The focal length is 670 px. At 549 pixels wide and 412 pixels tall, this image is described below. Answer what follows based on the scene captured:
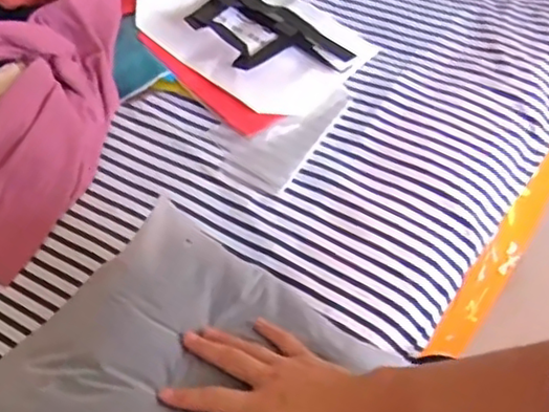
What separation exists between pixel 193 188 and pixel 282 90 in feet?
0.671

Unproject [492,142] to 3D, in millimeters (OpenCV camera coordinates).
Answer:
(291, -87, 922)

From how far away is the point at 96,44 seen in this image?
97.5 cm

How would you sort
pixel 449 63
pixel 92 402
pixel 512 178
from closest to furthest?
pixel 92 402 → pixel 512 178 → pixel 449 63

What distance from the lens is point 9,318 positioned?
2.468 feet

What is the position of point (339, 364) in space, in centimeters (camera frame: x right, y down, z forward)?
(5.5, 13.6, 59.1)

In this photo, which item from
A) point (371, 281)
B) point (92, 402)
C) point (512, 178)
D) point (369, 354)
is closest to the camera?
point (92, 402)

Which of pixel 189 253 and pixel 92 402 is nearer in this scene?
pixel 92 402

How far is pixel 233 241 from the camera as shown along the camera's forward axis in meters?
0.815

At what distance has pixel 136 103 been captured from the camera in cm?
95.8

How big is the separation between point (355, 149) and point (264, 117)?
13.3 cm

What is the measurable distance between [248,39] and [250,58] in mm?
60

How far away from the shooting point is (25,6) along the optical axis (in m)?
1.036

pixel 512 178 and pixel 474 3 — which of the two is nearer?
pixel 512 178

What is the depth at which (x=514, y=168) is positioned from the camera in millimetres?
910

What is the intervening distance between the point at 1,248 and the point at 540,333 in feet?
3.978

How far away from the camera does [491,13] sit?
106.3 cm

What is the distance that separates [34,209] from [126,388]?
353mm

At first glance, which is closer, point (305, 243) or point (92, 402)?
point (92, 402)

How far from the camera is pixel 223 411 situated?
55.1 cm

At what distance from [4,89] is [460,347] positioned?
701 millimetres

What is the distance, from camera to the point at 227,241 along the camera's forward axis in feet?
2.674

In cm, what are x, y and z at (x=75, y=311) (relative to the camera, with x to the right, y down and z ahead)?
(-17.8, 9.4, 58.9)
